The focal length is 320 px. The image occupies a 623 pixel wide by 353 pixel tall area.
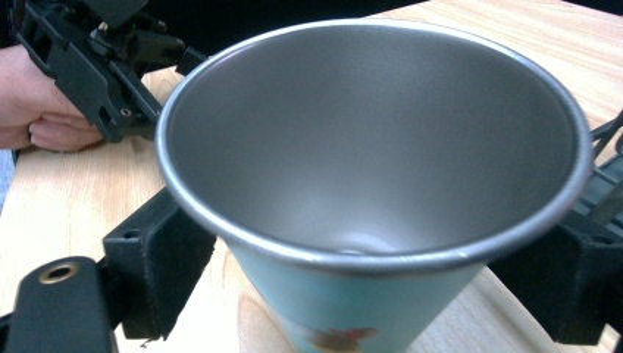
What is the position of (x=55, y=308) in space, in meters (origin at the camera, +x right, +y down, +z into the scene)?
(-0.041, 0.021, 0.051)

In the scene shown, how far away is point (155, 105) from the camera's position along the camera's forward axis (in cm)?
19.0

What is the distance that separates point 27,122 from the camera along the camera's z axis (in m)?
0.214

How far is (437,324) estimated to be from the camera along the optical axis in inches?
5.52

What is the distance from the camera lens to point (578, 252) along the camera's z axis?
62 mm

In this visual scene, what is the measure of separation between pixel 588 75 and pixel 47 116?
42.4 cm

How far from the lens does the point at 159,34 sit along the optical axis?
250mm

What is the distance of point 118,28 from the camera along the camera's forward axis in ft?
0.669

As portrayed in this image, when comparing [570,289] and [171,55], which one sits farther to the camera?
[171,55]

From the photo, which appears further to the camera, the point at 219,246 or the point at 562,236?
the point at 219,246

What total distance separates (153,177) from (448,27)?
1.145ft

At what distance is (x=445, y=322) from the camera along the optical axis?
0.463 ft

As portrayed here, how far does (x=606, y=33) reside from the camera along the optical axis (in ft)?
1.078

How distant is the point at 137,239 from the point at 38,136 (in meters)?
0.227

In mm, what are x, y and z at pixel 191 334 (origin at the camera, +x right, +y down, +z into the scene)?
(-54, 72, 145)

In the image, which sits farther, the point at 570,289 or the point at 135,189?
the point at 135,189

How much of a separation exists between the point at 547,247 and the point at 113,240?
9.0cm

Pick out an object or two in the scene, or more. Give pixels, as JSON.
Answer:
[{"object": "metal cup", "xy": [375, 163]}]
